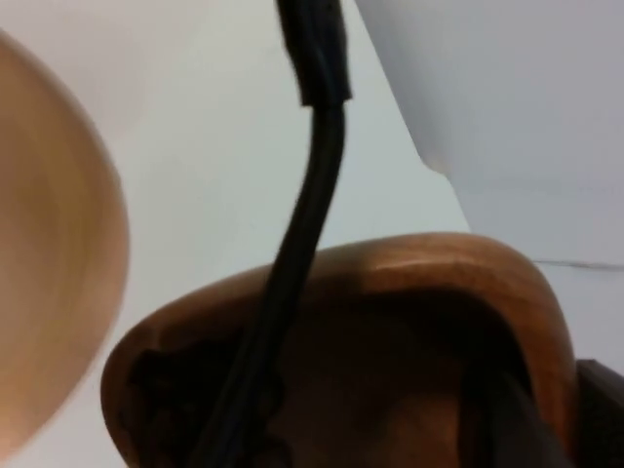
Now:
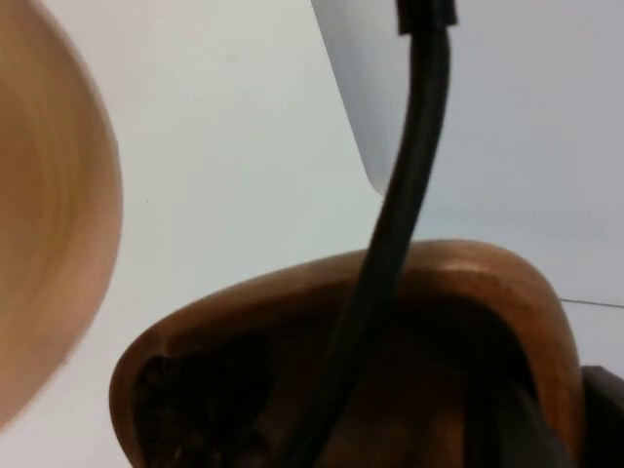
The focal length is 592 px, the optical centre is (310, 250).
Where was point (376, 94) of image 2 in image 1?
[424, 78]
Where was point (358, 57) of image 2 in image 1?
[403, 43]
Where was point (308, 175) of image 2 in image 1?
[359, 164]
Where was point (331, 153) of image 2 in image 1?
[381, 141]
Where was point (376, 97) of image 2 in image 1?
[424, 82]
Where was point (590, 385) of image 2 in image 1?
on the gripper
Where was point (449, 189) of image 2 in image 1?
[504, 168]
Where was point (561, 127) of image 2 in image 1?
out of view
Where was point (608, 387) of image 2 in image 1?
on the gripper
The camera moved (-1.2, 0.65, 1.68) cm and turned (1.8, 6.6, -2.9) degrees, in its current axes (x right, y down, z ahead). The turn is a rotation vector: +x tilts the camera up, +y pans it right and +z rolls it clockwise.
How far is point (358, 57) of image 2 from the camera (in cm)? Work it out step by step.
Match in image 1: (403, 43)
Lens distortion: small
Without the rotation = (403, 43) rotated by (-1.8, -6.6, 2.9) degrees = (343, 69)
Disparity in x = 343 - 358 = -15 px
Pixels from centre = 343 - 310 = 33 px
Depth = (focal length * move right - pixels from centre * move ahead) / disparity = (592 * (-1.2) - 33 * 1.68) / (-15) = (-710.4 - 55.44) / (-15) = -765.84 / (-15) = 51.1 cm
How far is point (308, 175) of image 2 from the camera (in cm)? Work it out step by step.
Match in image 1: (359, 164)
Lens distortion: small
Without the rotation = (359, 164) rotated by (-1.8, -6.6, 2.9) degrees = (294, 184)
Disparity in x = 294 - 308 = -14 px
Pixels from centre = 294 - 310 = -16 px
Depth = (focal length * move right - pixels from centre * move ahead) / disparity = (592 * (-1.2) - (-16) * 1.68) / (-14) = (-710.4 - (-26.88)) / (-14) = -683.52 / (-14) = 48.8 cm
